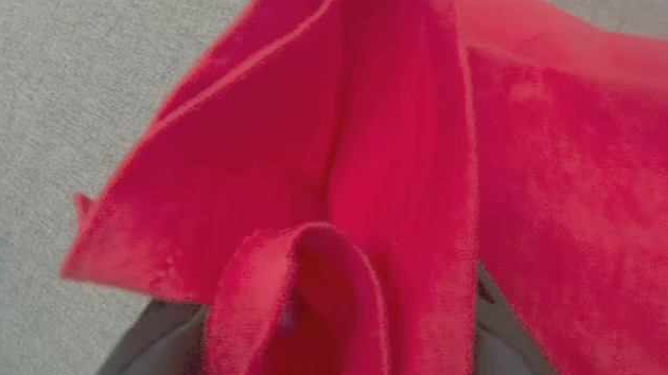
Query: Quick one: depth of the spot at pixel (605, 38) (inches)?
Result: 5.1 in.
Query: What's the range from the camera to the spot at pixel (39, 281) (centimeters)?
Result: 19.8 cm.
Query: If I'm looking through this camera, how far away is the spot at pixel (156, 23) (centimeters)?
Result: Roughly 20.3 cm.
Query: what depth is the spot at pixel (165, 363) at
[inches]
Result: Roughly 3.0 in.
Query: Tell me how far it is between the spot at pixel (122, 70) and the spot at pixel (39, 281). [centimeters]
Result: approx 8.6 cm
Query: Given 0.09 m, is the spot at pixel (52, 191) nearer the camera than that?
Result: no
